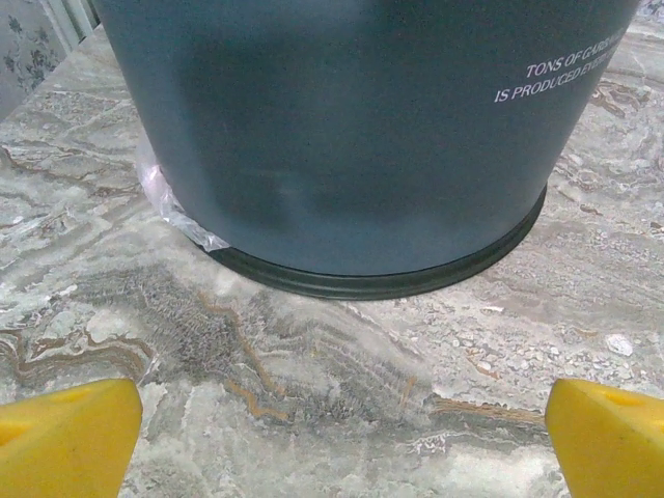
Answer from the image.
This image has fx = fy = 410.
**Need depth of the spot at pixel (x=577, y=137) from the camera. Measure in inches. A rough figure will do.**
11

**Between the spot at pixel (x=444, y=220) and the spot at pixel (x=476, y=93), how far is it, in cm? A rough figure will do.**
6

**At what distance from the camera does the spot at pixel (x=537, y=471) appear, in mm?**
143

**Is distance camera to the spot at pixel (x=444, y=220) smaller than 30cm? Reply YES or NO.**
YES.

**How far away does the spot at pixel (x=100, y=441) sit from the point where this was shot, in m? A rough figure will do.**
0.08

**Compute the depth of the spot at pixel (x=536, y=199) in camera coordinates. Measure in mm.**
214

